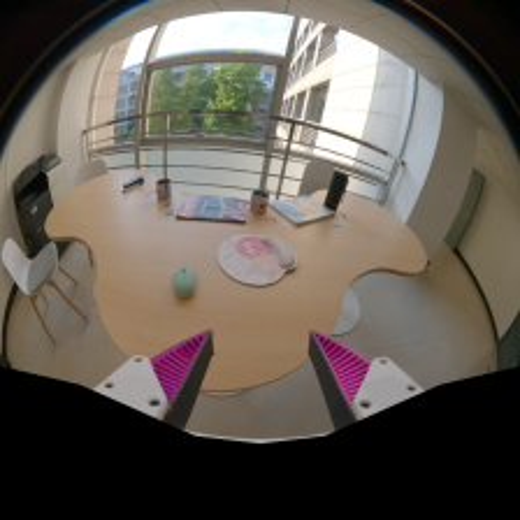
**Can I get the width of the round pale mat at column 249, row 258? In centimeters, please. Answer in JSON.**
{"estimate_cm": 23.1}

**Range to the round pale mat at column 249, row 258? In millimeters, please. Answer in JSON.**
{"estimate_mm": 616}

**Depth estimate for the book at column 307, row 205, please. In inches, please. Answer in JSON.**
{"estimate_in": 37.9}

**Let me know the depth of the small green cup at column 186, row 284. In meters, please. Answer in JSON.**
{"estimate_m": 0.468}

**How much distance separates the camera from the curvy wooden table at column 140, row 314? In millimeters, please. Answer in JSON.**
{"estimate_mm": 412}

